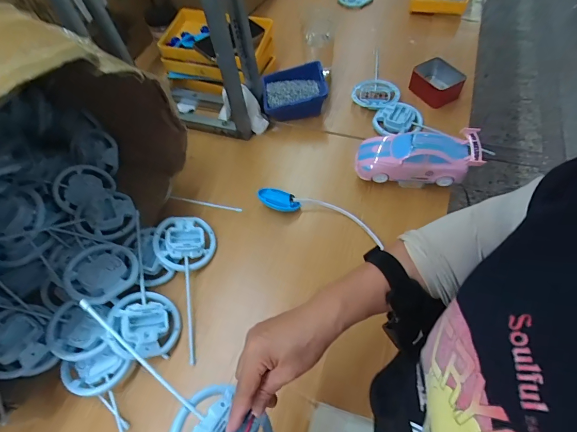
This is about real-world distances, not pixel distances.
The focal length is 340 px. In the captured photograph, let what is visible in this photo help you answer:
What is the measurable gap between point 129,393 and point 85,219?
0.978 feet

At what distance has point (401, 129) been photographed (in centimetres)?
68.9

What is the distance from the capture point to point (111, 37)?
0.711 m

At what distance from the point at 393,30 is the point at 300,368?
832 millimetres

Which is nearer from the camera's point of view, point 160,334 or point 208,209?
point 160,334

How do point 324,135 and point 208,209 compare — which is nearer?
point 208,209

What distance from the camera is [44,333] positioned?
20.10 inches

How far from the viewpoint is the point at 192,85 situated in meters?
0.789

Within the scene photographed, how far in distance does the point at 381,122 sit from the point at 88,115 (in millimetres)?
584

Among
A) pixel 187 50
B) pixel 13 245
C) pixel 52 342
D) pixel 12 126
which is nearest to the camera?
pixel 52 342

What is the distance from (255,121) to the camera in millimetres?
714

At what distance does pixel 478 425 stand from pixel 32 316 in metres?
0.601

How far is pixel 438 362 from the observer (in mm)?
200

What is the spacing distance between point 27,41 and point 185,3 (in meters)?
0.494

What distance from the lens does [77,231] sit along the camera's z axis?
58.1 centimetres

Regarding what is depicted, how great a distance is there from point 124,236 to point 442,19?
2.857 ft

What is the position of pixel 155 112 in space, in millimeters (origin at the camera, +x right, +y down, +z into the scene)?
(-236, -184, 599)

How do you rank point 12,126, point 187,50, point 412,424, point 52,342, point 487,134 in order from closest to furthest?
1. point 412,424
2. point 52,342
3. point 12,126
4. point 187,50
5. point 487,134

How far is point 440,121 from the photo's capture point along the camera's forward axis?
759 mm

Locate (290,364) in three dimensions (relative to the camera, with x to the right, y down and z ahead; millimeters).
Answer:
(2, 139, 316)

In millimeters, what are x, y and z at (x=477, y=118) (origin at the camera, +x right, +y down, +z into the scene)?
(884, -458, 1590)

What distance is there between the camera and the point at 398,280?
341mm

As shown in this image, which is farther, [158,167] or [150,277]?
[158,167]
